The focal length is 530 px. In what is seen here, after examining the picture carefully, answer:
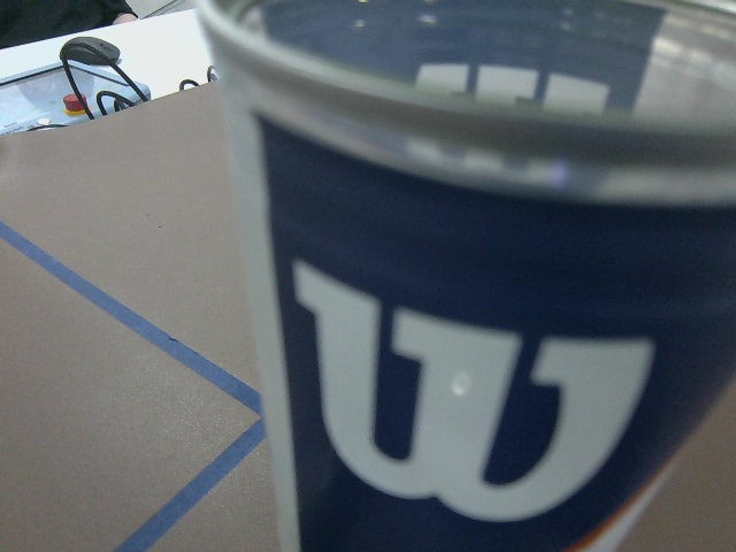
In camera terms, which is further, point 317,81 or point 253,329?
point 253,329

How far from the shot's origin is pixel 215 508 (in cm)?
23.0

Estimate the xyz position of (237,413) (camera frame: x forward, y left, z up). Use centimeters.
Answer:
(26.9, 6.6, -6.8)

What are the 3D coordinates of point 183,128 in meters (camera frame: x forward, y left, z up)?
(0.529, 0.183, 0.149)

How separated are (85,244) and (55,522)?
0.21 metres

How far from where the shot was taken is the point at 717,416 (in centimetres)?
28.0

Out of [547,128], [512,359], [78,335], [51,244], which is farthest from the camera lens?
[51,244]

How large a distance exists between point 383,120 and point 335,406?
0.259 feet

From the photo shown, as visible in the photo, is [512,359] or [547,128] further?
[547,128]

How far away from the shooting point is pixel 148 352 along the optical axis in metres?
0.30

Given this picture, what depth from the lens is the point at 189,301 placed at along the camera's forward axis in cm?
33.3

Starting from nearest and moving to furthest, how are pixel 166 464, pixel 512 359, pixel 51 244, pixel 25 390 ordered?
pixel 512 359 < pixel 166 464 < pixel 25 390 < pixel 51 244

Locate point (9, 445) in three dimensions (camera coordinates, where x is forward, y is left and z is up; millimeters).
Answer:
(250, 169, -79)

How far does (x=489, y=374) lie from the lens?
120 millimetres

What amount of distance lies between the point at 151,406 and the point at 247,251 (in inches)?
5.03

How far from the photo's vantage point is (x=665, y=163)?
161 mm

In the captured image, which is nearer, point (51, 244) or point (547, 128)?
point (547, 128)

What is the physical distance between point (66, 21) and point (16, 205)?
1207mm

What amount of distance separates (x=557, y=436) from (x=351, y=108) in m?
0.10

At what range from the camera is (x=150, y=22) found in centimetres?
120.9

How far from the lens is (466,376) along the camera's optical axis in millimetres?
121

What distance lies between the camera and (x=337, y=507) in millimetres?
132
